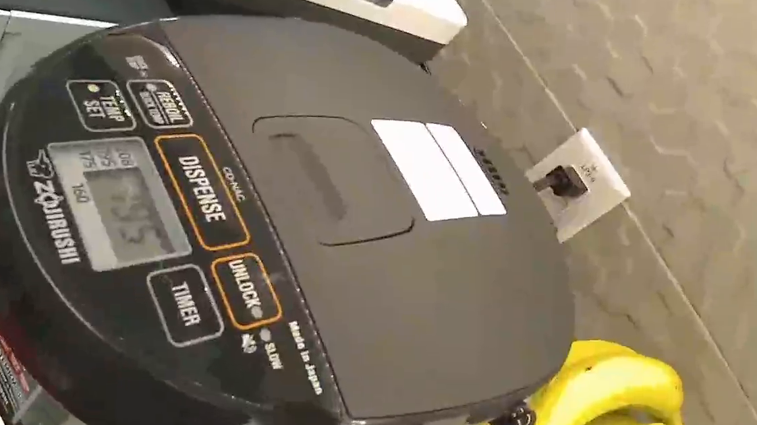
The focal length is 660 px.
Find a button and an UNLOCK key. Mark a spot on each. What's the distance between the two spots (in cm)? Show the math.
Button: at (202, 191), depth ≈ 20.8 cm
UNLOCK key: at (244, 294), depth ≈ 19.6 cm
Offset across the image ≈ 3.5 cm
Depth offset = 20.8 - 19.6 = 1.2 cm
Distance = sqrt(offset across the image^2 + depth offset^2) = sqrt(3.5^2 + 1.2^2) = 3.7 cm
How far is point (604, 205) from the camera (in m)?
0.567
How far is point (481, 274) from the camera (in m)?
0.271
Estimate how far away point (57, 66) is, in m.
0.210
